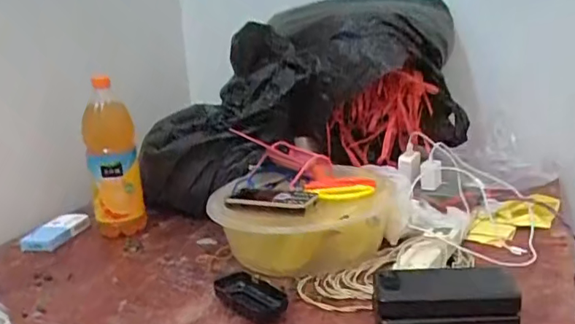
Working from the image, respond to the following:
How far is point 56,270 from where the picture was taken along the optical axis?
0.822 m

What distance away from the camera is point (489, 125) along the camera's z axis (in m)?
0.963

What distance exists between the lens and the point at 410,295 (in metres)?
0.600

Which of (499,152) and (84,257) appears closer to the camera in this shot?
(84,257)

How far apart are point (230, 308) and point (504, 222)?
449mm

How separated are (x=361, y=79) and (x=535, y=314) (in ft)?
1.785

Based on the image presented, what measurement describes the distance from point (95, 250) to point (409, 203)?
506mm

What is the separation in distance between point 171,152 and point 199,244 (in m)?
0.203

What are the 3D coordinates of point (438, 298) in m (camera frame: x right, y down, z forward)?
(0.162, 0.147, 0.593)

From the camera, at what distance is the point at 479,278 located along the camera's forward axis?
648 mm

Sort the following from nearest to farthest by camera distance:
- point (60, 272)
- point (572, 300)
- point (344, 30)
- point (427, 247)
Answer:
point (572, 300) → point (427, 247) → point (60, 272) → point (344, 30)

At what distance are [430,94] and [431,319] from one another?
0.493 meters

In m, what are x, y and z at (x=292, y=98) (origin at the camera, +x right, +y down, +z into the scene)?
(0.008, -0.111, 0.957)

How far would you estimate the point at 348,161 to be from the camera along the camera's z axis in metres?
1.094

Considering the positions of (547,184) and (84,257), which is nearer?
(84,257)

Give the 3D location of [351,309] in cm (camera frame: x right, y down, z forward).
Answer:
(7.8, 17.9, 66.9)

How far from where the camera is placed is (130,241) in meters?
0.900

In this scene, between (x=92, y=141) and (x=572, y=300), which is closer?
(x=572, y=300)

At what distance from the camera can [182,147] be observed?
98.3cm

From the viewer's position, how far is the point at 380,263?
29.50 inches

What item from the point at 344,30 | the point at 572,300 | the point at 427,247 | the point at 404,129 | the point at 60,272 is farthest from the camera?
the point at 404,129

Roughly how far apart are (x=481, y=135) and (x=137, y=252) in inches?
24.06

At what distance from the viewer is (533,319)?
613 mm
